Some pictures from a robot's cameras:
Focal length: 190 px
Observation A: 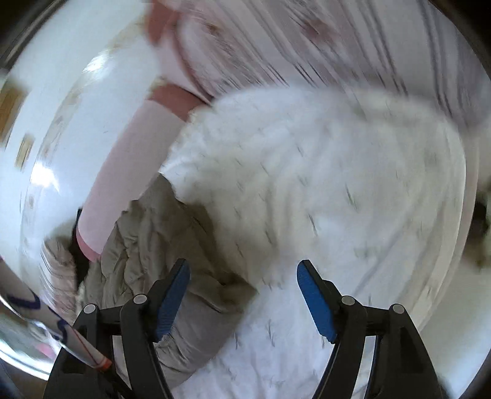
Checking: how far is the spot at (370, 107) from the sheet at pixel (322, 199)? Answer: approx. 16.5 cm
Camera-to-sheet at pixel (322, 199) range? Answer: approx. 19.5 cm
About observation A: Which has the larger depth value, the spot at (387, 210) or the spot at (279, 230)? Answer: the spot at (279, 230)
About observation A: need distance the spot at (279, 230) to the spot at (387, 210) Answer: approx. 12.3 cm
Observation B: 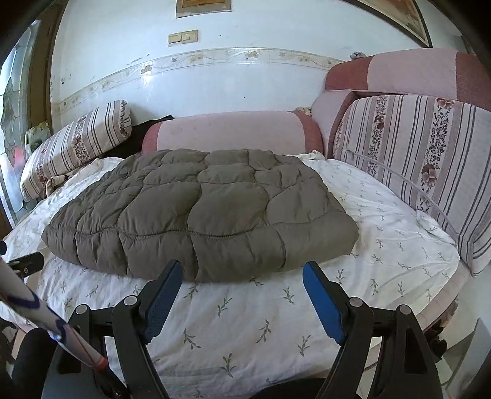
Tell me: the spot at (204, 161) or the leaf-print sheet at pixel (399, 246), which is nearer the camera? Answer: the leaf-print sheet at pixel (399, 246)
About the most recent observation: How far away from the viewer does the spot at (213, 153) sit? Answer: approx. 39.9 cm
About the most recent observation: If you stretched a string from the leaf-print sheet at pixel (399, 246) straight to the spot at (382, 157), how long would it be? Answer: approx. 36.4 cm
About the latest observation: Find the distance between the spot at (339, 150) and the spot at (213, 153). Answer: approx. 57.2 cm
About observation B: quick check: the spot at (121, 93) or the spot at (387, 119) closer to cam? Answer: the spot at (387, 119)
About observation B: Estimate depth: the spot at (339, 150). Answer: approx. 69.3 cm
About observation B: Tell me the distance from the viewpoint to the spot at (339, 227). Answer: approx. 20.9 cm
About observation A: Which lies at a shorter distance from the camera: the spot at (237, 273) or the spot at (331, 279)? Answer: the spot at (331, 279)
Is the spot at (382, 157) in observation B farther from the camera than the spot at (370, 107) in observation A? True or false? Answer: true
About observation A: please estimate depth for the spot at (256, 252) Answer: approx. 22.3 cm
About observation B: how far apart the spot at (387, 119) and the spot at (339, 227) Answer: approx. 50.5 cm
